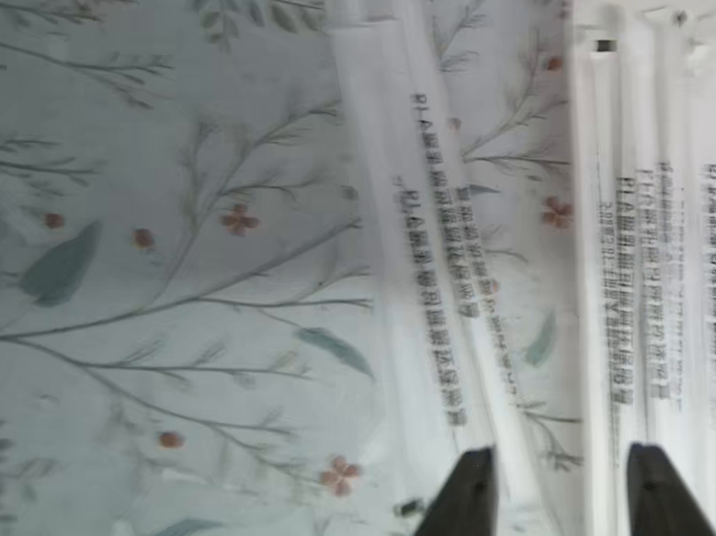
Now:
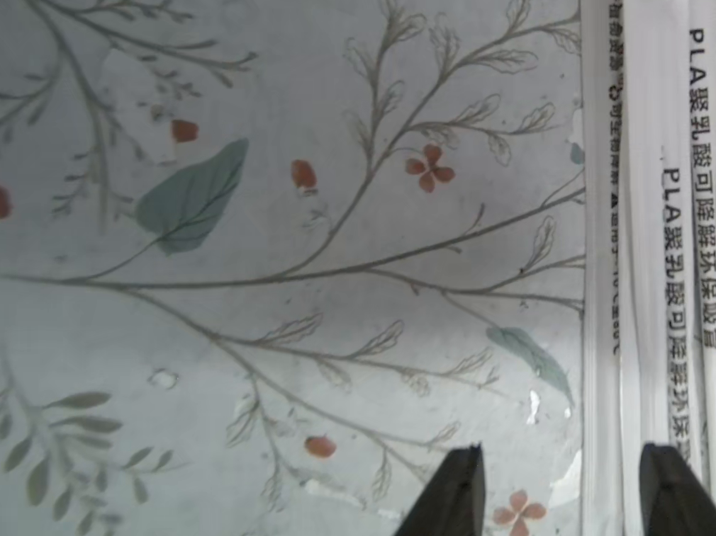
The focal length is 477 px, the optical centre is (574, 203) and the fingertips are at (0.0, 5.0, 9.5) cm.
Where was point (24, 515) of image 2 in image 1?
out of view
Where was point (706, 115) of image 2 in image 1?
[437, 150]
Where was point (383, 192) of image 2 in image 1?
[205, 241]
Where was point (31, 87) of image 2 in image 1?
out of view
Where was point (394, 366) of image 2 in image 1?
[225, 369]
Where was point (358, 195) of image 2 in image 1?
[187, 246]
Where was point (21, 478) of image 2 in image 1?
out of view
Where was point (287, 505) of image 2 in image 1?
[148, 490]
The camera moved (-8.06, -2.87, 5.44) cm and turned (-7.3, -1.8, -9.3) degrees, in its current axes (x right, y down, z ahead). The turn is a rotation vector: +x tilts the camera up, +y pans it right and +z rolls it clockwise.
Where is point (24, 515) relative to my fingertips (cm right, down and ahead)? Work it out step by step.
In image 1: out of view, so can't triangulate
Depth by eye ≈ 11.9 cm
Right of the camera ≈ -13.8 cm
Down from the camera ≈ 7.4 cm
From the fingertips = (right, down, depth) − fingertips = (-13.8, 7.4, 11.9) − (0.0, 5.0, 9.5) = (-13.8, 2.4, 2.4) cm
Would closing now pinch that exact spot? no
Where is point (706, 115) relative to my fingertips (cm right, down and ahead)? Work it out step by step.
In image 1: (437, 150)
Lens distortion: small
With the camera's turn undone = (437, 150) rotated by (7.3, 1.8, 9.3) degrees = (465, 67)
Shift in x = 465 − 706 = -241 px
Pixels from centre = 465 − 574 = -109 px
Depth = (focal length × move right − pixels from centre × move ahead) ÷ shift = (477 × (-8.06) − (-109) × 5.44) ÷ (-241) = (-3844.62 − (-592.96)) ÷ (-241) = -3251.66 ÷ (-241) = 13.5 cm
Right of the camera ≈ 3.7 cm
Down from the camera ≈ -2.3 cm
From the fingertips = (right, down, depth) − fingertips = (3.7, -2.3, 13.5) − (0.0, 5.0, 9.5) = (3.7, -7.3, 4.0) cm
Would closing now pinch that exact spot? no
